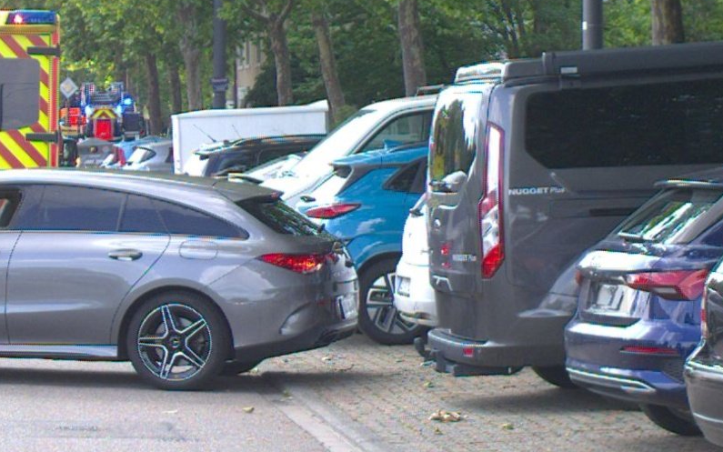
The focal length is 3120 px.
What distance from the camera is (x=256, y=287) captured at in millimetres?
20290

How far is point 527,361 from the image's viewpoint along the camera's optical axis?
705 inches

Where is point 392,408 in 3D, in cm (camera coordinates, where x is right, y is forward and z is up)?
(18, 1896, -110)

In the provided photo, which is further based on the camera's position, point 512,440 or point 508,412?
point 508,412

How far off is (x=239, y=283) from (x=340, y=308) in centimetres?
68

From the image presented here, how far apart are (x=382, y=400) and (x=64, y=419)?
2.37 m

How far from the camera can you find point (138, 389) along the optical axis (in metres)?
20.1

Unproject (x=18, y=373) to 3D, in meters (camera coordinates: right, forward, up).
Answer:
(-2.37, 21.43, -1.01)

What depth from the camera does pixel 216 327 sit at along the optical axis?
20438 mm

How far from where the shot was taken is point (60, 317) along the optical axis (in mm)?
20555

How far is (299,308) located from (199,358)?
730 millimetres

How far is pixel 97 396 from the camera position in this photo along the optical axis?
19741 mm

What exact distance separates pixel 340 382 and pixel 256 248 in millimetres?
1100

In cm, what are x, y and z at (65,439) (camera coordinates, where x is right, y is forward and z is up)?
(-158, 1663, -114)

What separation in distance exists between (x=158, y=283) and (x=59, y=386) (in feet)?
3.14

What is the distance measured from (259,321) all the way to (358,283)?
736 millimetres

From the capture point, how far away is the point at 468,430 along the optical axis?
1717 centimetres

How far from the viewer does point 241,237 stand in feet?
67.0

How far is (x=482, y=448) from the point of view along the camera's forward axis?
1637cm
